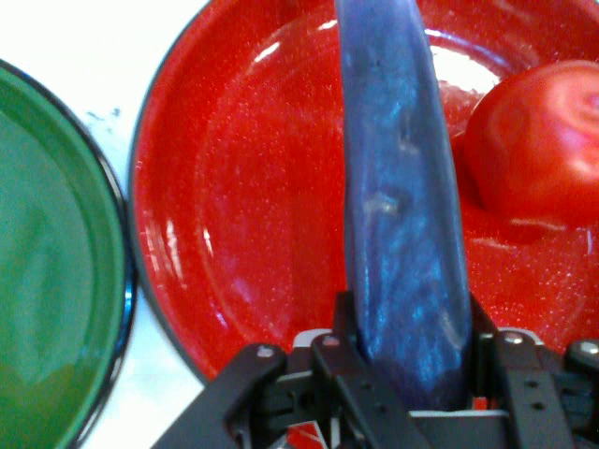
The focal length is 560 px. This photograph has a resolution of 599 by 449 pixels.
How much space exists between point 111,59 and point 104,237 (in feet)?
0.32

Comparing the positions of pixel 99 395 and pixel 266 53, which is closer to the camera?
pixel 99 395

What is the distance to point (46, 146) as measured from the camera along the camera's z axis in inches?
9.96

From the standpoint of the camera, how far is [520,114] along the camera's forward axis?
0.746 ft

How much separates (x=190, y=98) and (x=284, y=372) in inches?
6.10

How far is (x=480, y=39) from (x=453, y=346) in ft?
0.61

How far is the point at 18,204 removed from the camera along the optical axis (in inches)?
10.24

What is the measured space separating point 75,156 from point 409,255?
6.33 inches

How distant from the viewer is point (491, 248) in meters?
0.27

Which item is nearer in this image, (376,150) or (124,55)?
(376,150)

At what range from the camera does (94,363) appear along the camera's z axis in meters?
0.23

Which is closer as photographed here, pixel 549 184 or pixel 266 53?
pixel 549 184

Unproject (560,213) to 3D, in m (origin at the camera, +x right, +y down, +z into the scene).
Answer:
(0.106, -0.004, 0.232)

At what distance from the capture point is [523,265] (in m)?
0.27

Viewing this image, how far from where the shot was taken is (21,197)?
0.26 metres

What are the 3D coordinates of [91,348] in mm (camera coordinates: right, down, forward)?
(-87, 52, 238)

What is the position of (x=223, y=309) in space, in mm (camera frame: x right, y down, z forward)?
(-35, 38, 255)

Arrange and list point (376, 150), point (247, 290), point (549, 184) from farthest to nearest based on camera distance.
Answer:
point (247, 290), point (549, 184), point (376, 150)

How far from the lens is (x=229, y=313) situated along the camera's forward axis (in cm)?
25.5

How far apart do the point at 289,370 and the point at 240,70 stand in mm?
173

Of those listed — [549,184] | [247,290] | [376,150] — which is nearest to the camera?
[376,150]

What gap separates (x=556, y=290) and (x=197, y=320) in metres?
0.17

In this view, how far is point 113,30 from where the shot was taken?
0.940 feet
